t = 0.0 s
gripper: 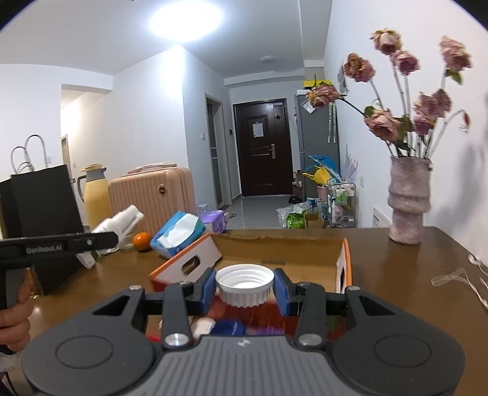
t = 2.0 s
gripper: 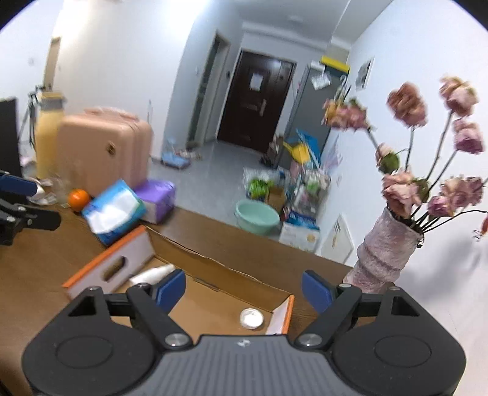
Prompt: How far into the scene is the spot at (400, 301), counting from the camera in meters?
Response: approx. 0.07 m

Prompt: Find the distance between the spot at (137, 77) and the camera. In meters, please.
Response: approx. 2.27 m

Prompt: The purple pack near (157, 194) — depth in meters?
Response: approx. 0.58 m

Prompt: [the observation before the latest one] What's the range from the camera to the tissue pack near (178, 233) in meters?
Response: approx. 0.59 m

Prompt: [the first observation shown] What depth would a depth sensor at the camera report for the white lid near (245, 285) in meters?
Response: approx. 0.13 m

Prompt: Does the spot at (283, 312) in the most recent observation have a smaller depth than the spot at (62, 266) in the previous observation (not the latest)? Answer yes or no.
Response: yes

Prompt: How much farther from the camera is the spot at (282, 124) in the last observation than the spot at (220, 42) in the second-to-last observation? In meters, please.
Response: 1.80 m

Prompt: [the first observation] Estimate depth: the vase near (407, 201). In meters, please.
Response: approx. 0.49 m

